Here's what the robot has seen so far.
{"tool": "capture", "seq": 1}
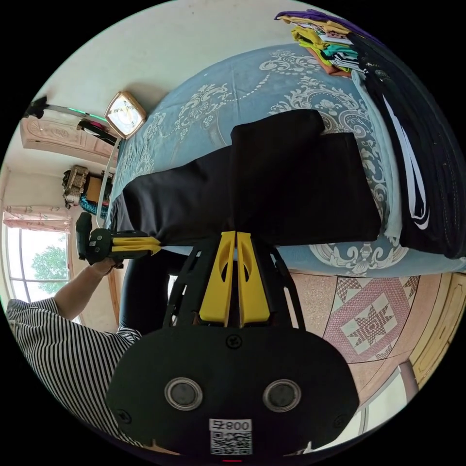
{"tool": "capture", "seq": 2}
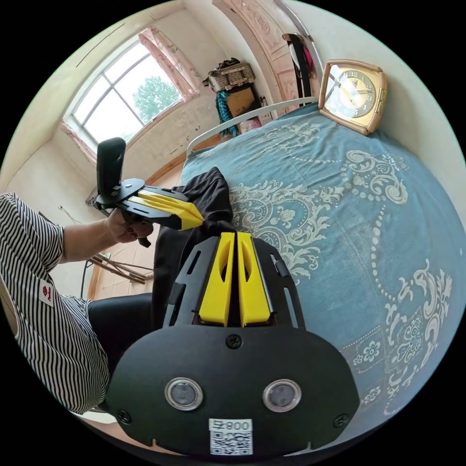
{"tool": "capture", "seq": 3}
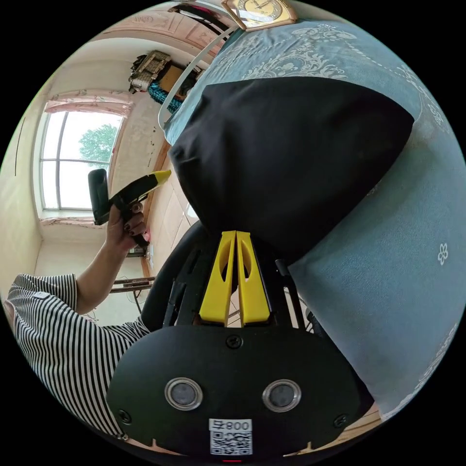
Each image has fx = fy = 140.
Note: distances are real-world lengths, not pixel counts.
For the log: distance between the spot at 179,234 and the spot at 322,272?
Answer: ~2029mm
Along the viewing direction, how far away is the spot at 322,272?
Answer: Roughly 151mm from the viewpoint.
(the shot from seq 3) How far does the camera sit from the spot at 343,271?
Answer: 133mm from the camera.
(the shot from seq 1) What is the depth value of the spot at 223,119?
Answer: I'd estimate 353mm.
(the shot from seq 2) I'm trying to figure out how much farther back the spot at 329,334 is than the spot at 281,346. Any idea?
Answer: Roughly 140mm.
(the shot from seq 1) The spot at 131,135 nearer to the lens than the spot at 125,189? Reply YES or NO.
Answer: NO
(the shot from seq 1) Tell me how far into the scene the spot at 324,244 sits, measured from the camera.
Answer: It's roughly 224mm from the lens.
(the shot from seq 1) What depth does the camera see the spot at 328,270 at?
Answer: Maybe 237mm.
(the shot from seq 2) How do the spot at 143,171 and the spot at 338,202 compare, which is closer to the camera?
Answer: The spot at 338,202 is nearer the lens.
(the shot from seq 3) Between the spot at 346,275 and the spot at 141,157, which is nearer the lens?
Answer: The closer one is the spot at 346,275.
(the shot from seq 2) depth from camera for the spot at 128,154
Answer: I'd say 2442mm.
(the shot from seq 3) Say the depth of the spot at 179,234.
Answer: Somewhere near 1939mm.
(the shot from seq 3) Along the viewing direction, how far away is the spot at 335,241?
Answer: Approximately 140mm.
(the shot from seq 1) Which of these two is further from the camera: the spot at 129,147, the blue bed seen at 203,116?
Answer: The spot at 129,147 is the farther one.
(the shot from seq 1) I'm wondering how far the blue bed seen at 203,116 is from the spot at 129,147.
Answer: ~1003mm
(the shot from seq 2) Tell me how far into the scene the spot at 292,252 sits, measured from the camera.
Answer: Depth: 298mm.
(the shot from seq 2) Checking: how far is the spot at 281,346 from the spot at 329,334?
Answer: They're about 257mm apart.
